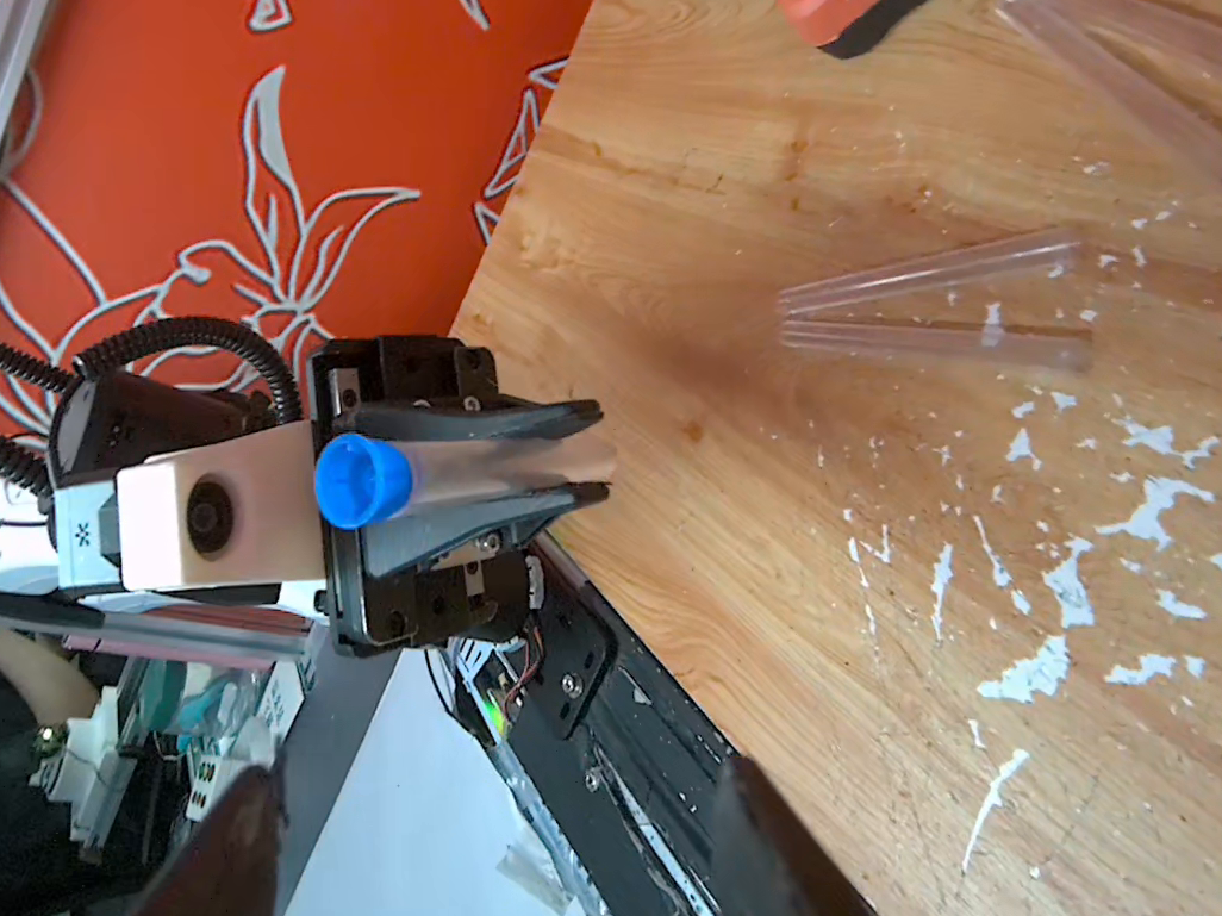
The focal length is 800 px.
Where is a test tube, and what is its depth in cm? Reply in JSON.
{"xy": [1045, 249], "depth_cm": 34.6}
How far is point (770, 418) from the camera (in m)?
0.447
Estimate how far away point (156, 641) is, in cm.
79.7
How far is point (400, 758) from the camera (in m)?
0.647
